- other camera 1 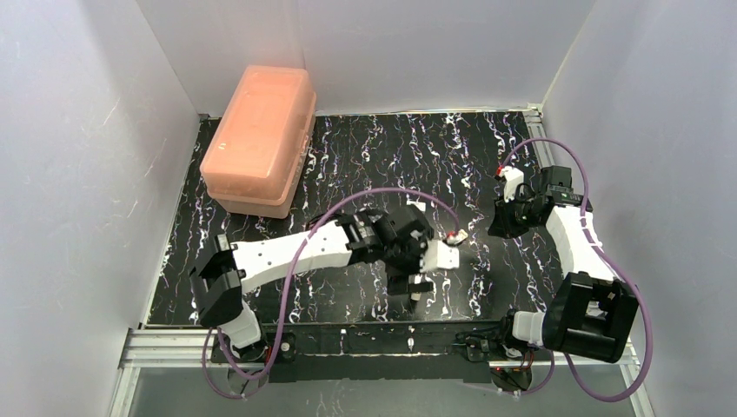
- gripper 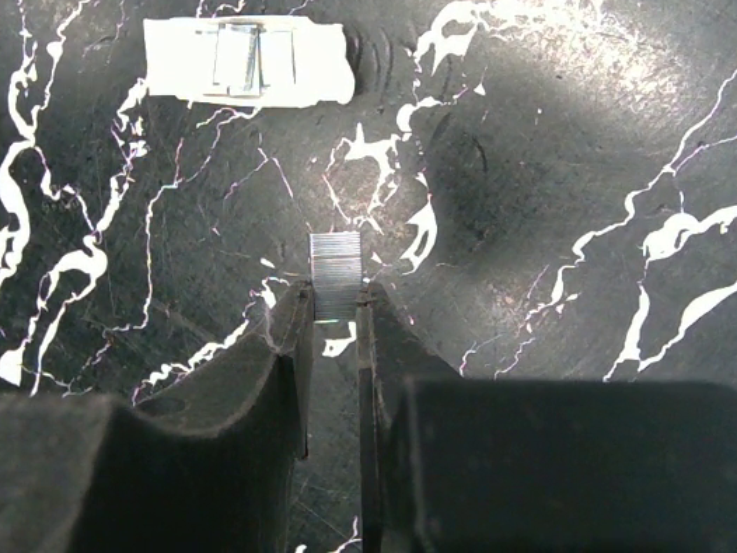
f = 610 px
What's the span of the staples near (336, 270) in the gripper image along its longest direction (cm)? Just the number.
2.1
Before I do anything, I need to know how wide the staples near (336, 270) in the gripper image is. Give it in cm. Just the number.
1.2
